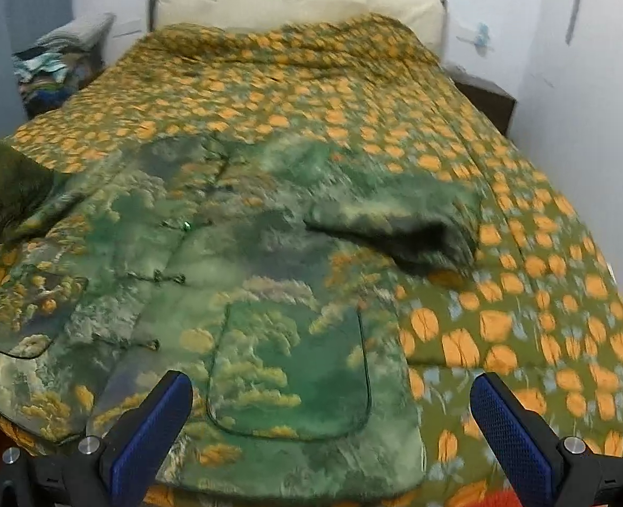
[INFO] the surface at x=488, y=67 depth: 171.8 cm
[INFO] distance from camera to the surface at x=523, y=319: 32.2 cm
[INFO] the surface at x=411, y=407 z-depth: 23.0 cm
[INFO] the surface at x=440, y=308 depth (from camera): 33.4 cm
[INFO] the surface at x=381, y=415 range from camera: 22.5 cm
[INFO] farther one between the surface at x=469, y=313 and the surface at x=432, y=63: the surface at x=432, y=63
